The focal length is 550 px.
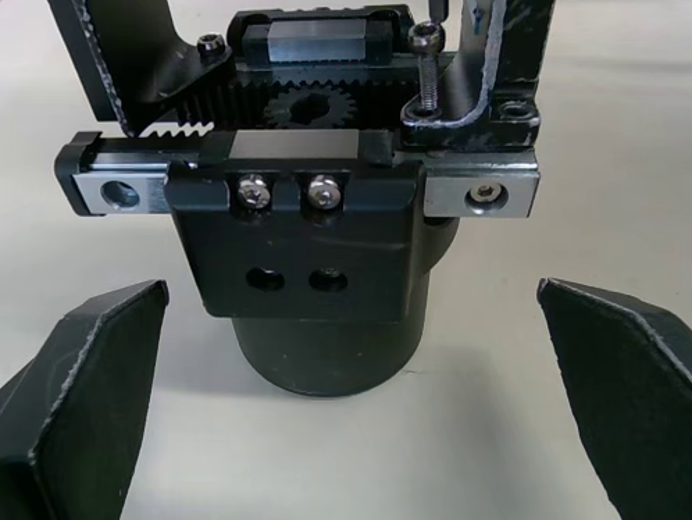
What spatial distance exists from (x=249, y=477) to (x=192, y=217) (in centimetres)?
5.7

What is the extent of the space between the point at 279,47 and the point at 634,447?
87mm

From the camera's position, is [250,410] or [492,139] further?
[250,410]

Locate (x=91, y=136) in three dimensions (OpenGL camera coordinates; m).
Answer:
(-0.043, 0.021, -0.088)

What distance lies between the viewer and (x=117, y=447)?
7.3cm

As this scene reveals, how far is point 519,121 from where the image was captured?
77 mm

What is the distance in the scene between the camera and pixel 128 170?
0.278ft

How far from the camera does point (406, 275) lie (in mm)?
84

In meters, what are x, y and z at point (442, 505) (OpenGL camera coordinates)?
(0.017, -0.044, -0.099)

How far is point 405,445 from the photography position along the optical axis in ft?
0.355

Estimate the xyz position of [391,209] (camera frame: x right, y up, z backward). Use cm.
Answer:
(0.6, 0.7, -7.4)

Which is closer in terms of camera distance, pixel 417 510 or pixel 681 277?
pixel 417 510

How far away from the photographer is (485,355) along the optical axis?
121 millimetres

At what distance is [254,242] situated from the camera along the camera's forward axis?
0.261ft

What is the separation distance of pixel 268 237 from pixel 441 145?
0.095 feet

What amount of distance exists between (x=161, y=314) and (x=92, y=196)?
0.075 feet

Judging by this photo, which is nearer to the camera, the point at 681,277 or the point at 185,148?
the point at 185,148

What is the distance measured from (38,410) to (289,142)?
0.157 ft

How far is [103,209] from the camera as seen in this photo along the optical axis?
3.53 inches

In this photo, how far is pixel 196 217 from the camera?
0.077 meters

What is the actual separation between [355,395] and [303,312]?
35 mm
